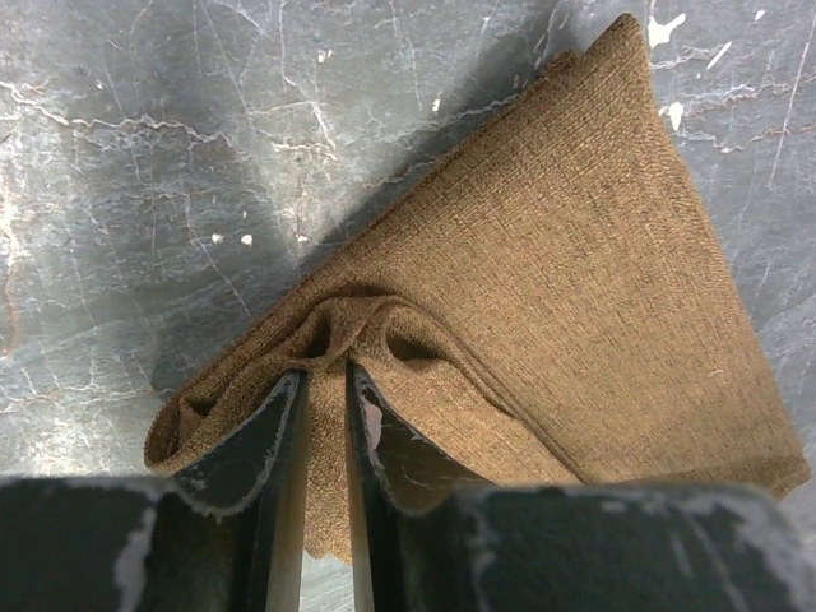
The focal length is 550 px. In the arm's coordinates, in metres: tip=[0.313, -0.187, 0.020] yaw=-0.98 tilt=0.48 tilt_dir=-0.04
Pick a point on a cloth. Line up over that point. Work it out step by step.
Cloth: at (528, 300)
Going straight down, the gripper lands at: (314, 356)
Error right in the image ≈ 0.062 m
Error up in the image ≈ 0.012 m
Image right, in the arm's axes = (cos(yaw), sin(yaw)) = (cos(-0.98), sin(-0.98)) = (0.557, -0.830)
Image up, in the arm's axes = (-sin(yaw), cos(yaw)) = (0.830, 0.557)
Move = error right * image right + error up * image up = 0.062 * (0.557, -0.830) + 0.012 * (0.830, 0.557) = (0.044, -0.045) m
Target = tip + move = (0.313, -0.187) + (0.044, -0.045) = (0.357, -0.232) m
Length of the move = sqrt(0.044^2 + (-0.045)^2) = 0.063 m
Lined up already (within 0.02 m)? 0.063 >= 0.02, so no
